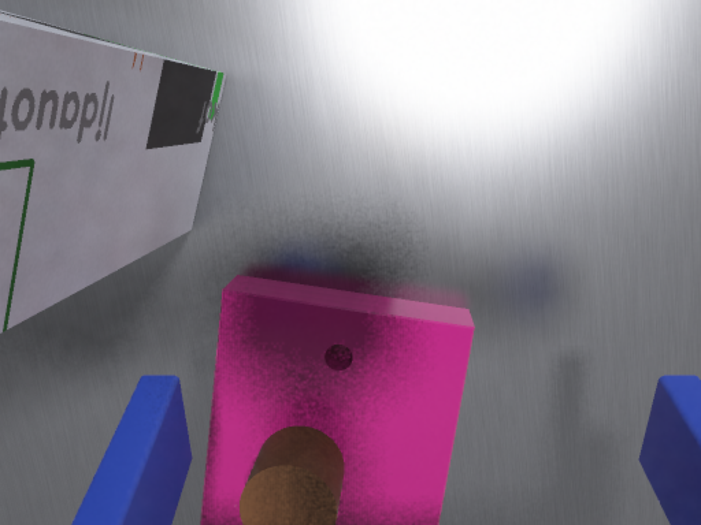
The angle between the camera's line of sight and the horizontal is 77 degrees.
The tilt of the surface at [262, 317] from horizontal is 0 degrees.
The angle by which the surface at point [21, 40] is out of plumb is 0 degrees.
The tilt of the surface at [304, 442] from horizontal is 90 degrees.
